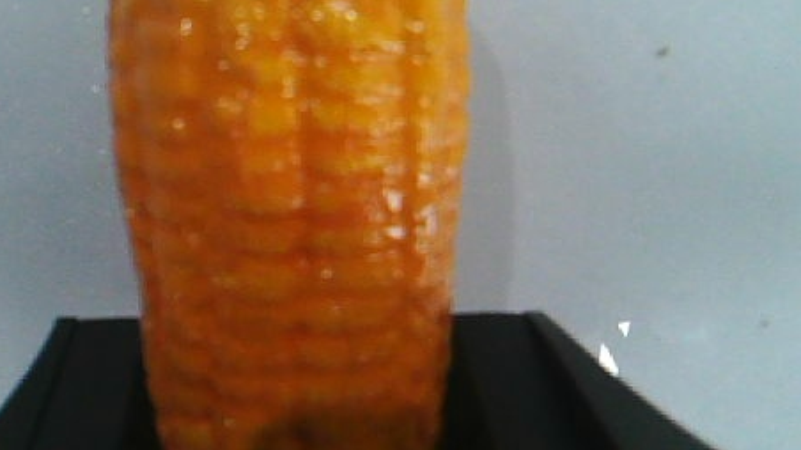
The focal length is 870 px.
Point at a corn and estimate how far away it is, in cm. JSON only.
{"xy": [286, 22], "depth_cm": 8.5}
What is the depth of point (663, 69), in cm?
13.0
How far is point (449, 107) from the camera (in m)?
0.092
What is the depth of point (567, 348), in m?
0.097
